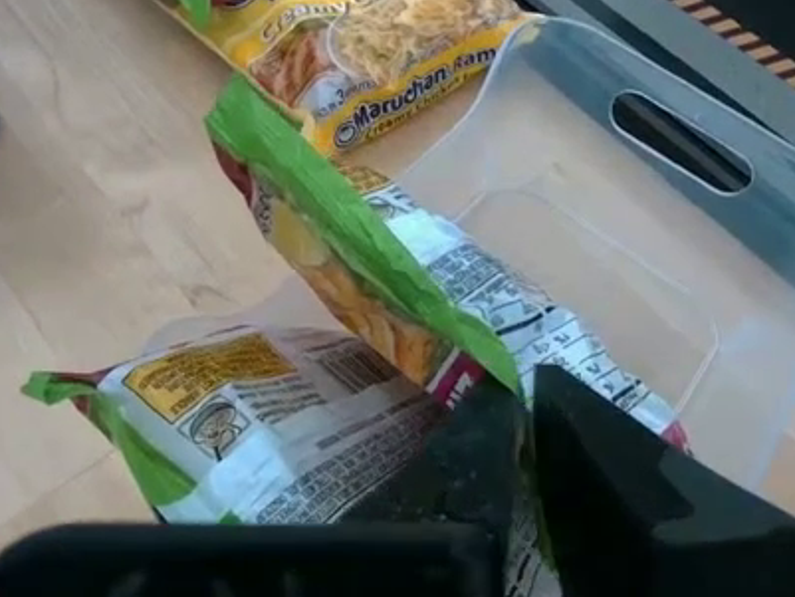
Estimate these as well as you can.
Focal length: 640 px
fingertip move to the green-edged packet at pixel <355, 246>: Left: 3 centimeters, up: 2 centimeters, forward: 2 centimeters
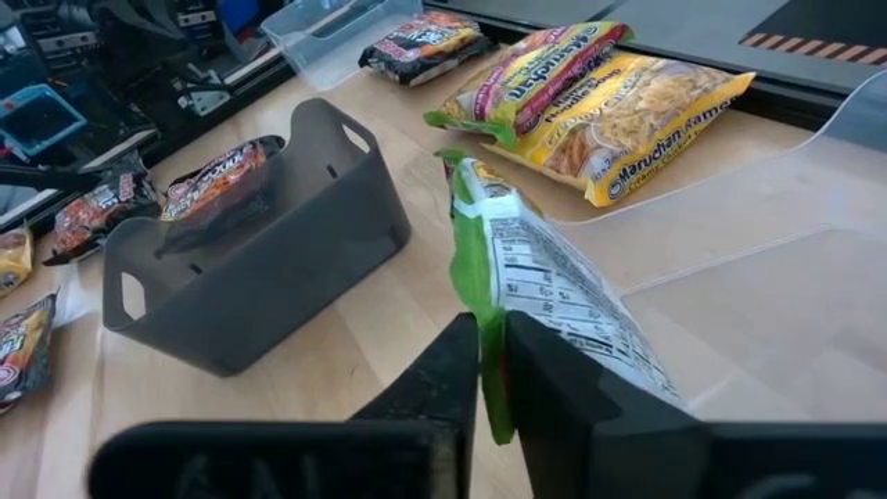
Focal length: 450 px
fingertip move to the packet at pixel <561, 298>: Right: 2 centimeters, up: 1 centimeter, forward: 0 centimeters
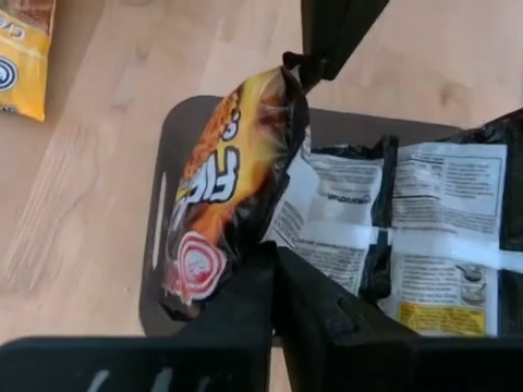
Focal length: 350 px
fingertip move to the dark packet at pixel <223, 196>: Left: 2 centimeters, up: 2 centimeters, forward: 1 centimeter
